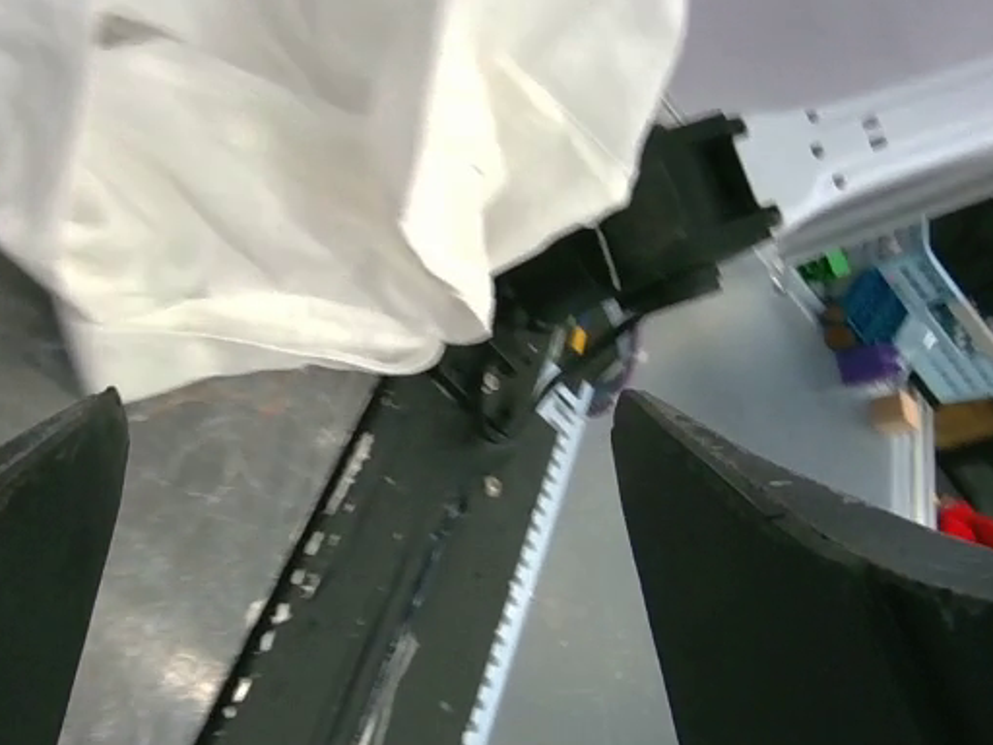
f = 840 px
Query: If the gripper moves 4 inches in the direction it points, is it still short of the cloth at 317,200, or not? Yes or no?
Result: Yes
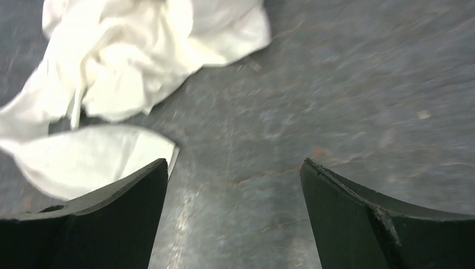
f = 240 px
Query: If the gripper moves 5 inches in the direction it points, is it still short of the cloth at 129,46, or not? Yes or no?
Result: Yes
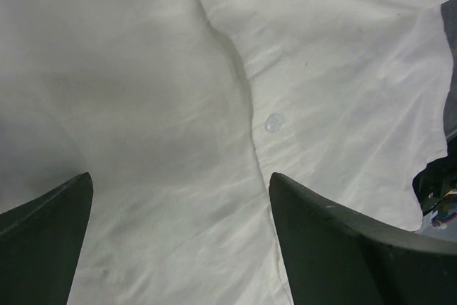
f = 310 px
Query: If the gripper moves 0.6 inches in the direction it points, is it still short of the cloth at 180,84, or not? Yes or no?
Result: Yes
